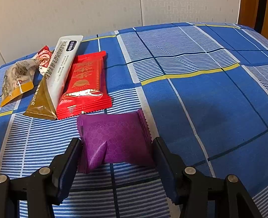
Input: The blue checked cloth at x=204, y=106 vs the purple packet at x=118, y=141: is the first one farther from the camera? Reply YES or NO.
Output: YES
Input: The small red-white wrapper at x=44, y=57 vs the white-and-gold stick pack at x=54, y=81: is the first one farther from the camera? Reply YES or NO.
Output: YES
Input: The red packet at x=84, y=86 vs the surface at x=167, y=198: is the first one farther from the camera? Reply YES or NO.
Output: YES
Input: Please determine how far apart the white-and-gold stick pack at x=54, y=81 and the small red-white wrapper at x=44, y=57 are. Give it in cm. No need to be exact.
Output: 9 cm
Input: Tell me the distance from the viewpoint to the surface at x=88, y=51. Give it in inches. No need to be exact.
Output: 10 in
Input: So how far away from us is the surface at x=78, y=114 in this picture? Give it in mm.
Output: 154 mm
